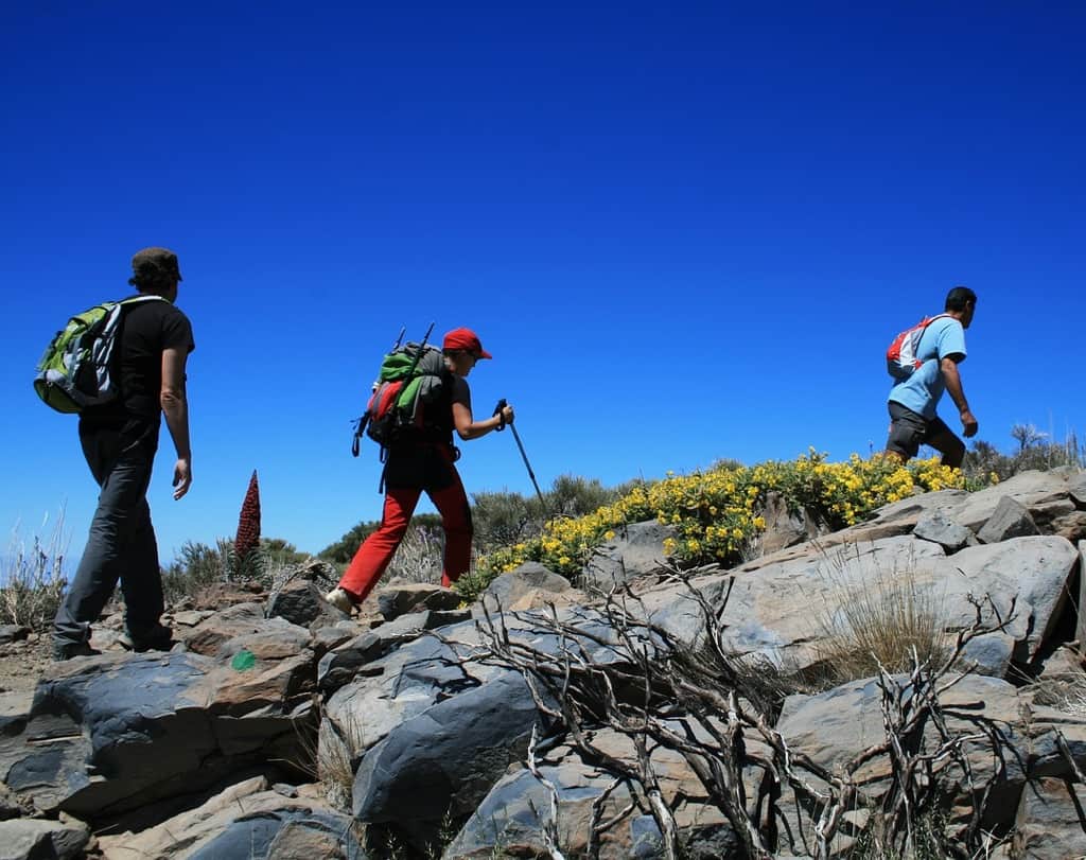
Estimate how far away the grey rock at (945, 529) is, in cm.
539.8
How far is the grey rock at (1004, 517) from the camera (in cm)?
528.5
